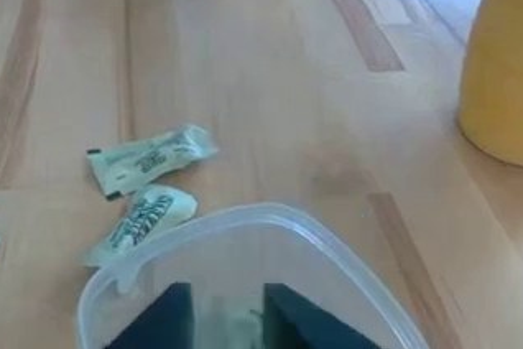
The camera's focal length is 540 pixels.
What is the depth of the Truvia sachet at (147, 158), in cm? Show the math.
Physical span ≈ 6.0 cm
Edges: (96, 176), (210, 138)
Span in pixels = √((210 - 96)² + (176 - 138)²) = 120 px
Distance from the camera = focal length × physical span / span in pixels = 540 × 6.0 / 120 = 27.0 cm
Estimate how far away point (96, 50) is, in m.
0.329
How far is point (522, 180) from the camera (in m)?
0.260
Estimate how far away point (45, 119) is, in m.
0.284
